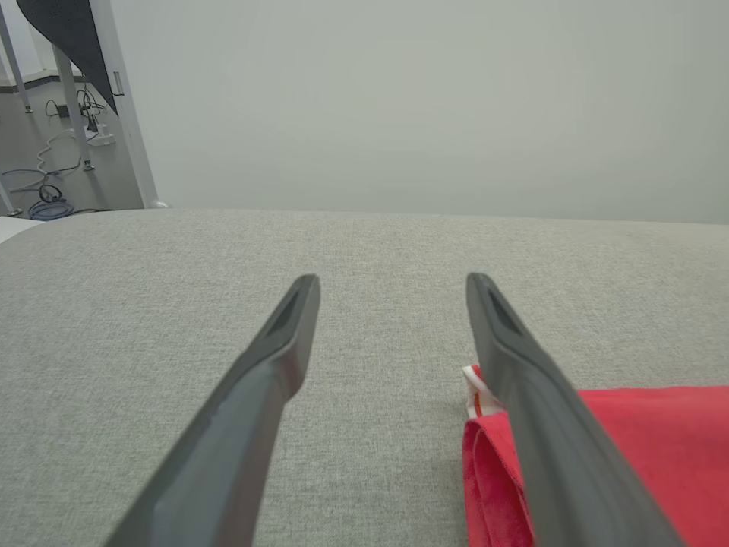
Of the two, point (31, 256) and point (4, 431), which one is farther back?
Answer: Point (31, 256) is further away.
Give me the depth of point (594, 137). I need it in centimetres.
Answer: Around 60.9 cm.
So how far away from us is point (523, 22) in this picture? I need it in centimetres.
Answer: 50.7 cm from the camera.
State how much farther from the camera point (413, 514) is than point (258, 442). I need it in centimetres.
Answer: 10.6 cm.
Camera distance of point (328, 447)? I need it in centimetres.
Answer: The camera is 19.6 cm from point (328, 447).
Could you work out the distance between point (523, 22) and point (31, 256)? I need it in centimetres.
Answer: I get 66.0 cm.
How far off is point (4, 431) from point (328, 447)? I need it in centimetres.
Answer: Around 17.4 cm, point to point.
